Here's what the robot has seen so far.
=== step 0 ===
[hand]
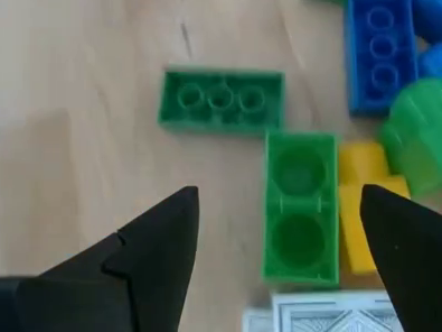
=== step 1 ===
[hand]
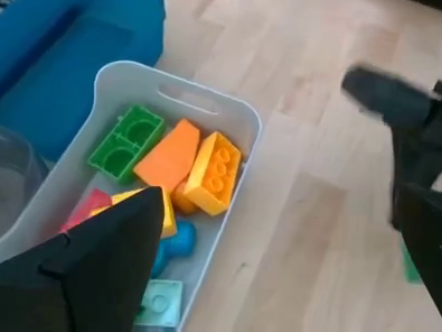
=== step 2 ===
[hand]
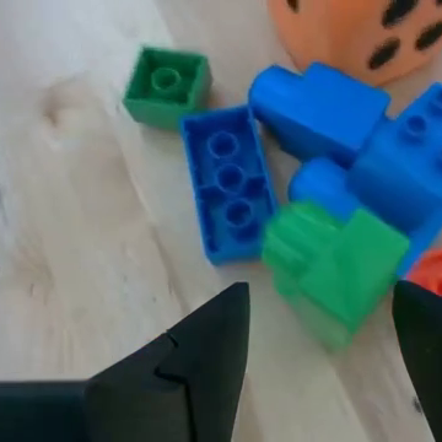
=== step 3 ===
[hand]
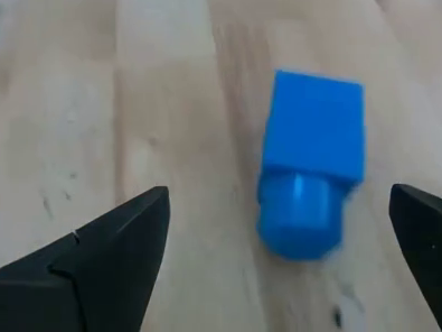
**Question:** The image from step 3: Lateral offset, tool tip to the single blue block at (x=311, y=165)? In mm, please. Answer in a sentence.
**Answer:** The lateral shift required before the jaws line up with the single blue block at (x=311, y=165) is 11 mm right.

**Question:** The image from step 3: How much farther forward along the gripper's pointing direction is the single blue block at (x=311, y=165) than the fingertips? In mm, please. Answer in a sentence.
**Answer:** Along the tool axis, the single blue block at (x=311, y=165) sits beyond the tool tip by 6 mm.

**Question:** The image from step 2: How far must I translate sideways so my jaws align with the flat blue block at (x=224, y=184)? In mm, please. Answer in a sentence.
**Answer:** Laterally, the flat blue block at (x=224, y=184) lies away from the gripper tips by 35 mm left.

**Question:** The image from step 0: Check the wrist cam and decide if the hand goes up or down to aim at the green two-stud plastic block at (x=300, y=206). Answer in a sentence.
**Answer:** Judging by the wrist camera, the tool tip reaches alignment with the green two-stud plastic block at (x=300, y=206) by moving down.

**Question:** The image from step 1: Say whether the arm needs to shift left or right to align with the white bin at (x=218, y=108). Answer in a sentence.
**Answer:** To reach the white bin at (x=218, y=108), the hand has to go left.

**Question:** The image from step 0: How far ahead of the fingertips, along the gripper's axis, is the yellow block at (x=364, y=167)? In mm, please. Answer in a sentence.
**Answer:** The approach depth from the fingertips to the yellow block at (x=364, y=167) is about 52 mm.

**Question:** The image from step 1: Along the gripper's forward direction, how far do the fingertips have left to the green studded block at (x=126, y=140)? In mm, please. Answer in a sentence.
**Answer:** In the gripper's forward direction, the gap from the tips to the green studded block at (x=126, y=140) measures 184 mm.

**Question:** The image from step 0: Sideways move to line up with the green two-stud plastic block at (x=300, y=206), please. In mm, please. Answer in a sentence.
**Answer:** For the fingers to line up with the green two-stud plastic block at (x=300, y=206), the hand should shift 14 mm right.

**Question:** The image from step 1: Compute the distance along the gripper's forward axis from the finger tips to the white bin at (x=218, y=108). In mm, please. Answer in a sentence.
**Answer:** The white bin at (x=218, y=108) lies ahead of the gripper tips, along the gripper axis, by 184 mm.

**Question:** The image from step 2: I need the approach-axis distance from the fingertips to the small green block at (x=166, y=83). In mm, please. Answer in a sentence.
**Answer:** Moving straight along its axis, the tool tip reaches the level of the small green block at (x=166, y=83) after 100 mm.

